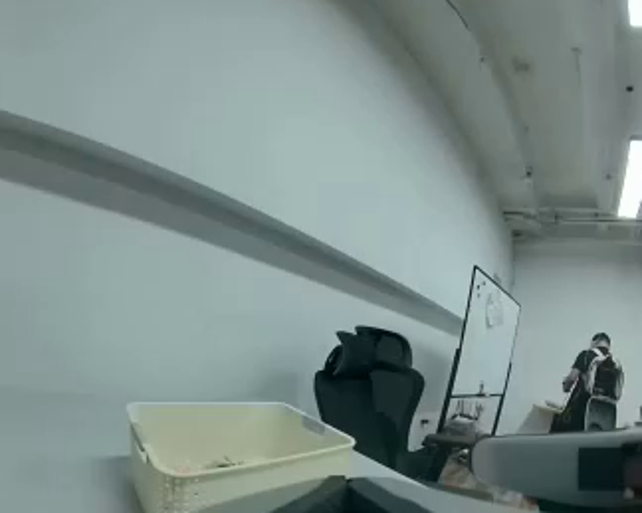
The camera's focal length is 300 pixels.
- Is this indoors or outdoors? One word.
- Indoors
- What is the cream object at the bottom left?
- It is a plastic basket.
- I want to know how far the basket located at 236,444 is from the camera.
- The basket located at 236,444 has a depth from the camera of 0.56 metres.
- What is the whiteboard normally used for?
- Writing and displaying notes
